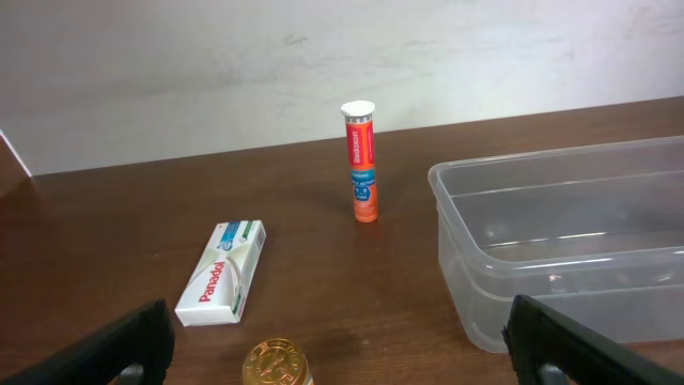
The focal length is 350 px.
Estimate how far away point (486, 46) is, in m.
0.56
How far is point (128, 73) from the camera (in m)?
0.55
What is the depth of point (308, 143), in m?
0.61
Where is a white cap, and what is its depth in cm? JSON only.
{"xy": [358, 108], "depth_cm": 34.1}
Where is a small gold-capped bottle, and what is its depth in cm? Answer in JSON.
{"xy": [276, 363], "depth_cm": 21.2}
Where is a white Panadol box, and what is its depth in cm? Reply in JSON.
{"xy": [222, 272], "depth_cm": 32.2}
